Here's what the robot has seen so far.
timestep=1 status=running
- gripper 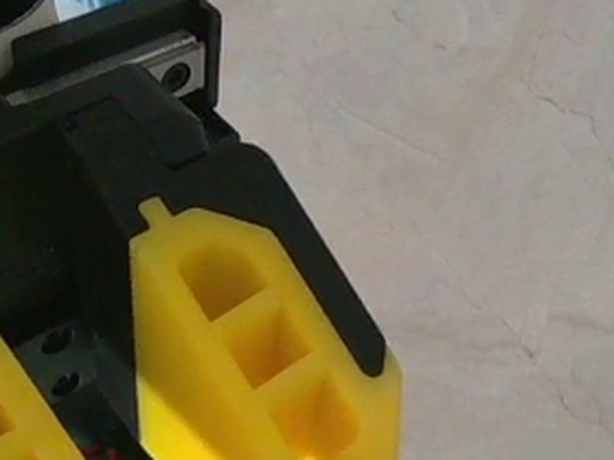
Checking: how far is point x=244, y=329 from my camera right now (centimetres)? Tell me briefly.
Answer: 11.9 cm from the camera.
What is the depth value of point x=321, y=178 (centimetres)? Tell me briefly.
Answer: Somewhere near 46.7 cm.
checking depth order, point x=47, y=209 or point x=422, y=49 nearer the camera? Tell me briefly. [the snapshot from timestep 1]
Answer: That would be point x=47, y=209.
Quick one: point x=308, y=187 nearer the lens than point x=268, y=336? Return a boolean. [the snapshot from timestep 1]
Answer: false
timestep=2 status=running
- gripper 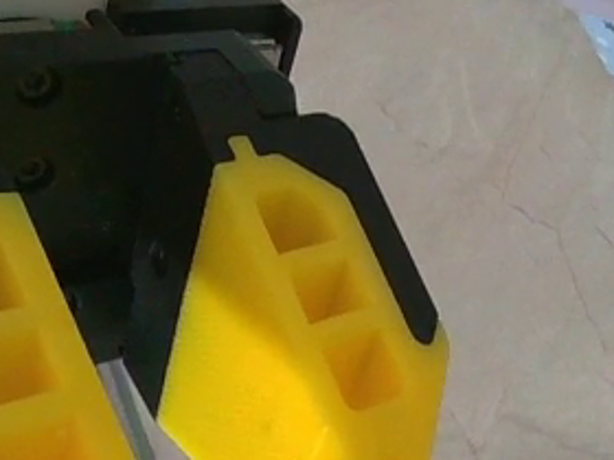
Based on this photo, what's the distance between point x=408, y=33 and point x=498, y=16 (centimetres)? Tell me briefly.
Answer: It's about 5.3 cm.
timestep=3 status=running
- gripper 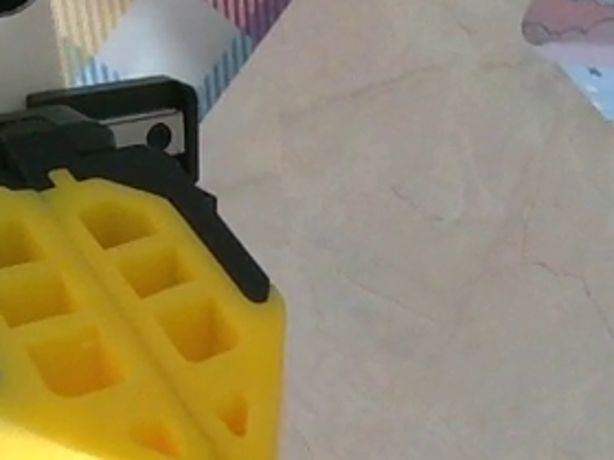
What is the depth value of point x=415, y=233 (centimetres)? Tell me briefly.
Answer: Roughly 45.8 cm.
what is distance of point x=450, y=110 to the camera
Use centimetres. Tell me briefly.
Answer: Roughly 48.4 cm from the viewpoint.
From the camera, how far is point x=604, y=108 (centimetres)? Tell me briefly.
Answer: Depth: 38.2 cm.
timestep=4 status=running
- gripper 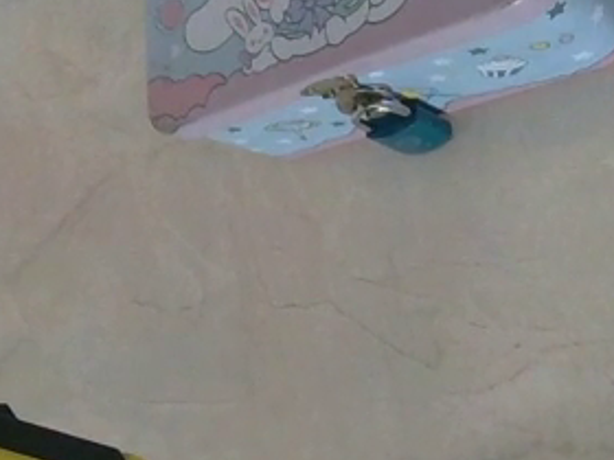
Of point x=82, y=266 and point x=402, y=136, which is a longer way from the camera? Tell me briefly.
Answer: Point x=82, y=266.
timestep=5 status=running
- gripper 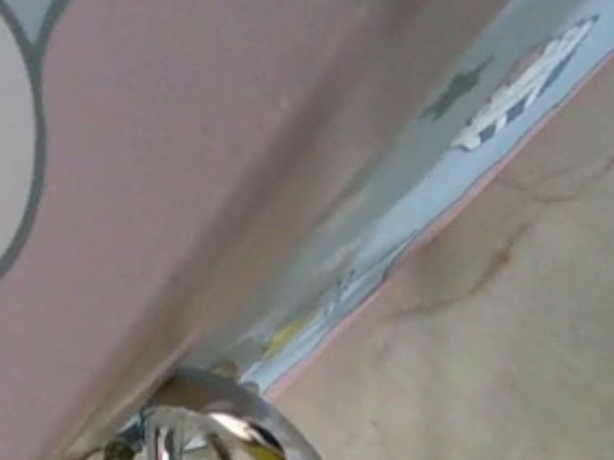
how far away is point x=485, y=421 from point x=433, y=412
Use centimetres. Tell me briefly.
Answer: ~0.8 cm
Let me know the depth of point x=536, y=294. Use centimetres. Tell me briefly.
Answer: It's roughly 11.6 cm from the lens.
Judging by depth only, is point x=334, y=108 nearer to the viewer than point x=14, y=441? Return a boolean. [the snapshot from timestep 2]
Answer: false
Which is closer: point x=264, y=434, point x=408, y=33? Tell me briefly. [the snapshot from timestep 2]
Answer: Point x=264, y=434 is nearer.
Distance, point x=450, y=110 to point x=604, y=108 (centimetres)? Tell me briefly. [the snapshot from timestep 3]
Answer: Straight line: 11.3 cm.
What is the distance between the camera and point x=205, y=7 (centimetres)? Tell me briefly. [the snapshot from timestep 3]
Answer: 70.5 cm or so.
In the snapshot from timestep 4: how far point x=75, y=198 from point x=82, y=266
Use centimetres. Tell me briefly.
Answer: It comes to 4.3 cm.
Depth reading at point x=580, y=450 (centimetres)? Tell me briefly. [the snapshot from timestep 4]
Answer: Roughly 30.1 cm.
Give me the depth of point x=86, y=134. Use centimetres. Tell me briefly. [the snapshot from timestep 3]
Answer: Somewhere near 14.7 cm.
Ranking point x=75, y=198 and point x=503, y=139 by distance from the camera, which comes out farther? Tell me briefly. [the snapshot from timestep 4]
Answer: Point x=75, y=198, by depth.
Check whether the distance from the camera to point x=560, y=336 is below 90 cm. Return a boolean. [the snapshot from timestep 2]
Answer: true
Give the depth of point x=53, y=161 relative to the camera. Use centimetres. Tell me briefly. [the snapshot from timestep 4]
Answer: I'd estimate 54.1 cm.
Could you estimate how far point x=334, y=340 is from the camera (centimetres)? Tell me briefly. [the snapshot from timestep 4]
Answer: It's 37.7 cm away.
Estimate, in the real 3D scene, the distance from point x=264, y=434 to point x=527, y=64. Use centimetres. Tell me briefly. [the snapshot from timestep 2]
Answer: Close to 34.9 cm.
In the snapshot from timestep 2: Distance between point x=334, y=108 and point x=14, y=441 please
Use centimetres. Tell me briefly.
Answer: ~42.3 cm
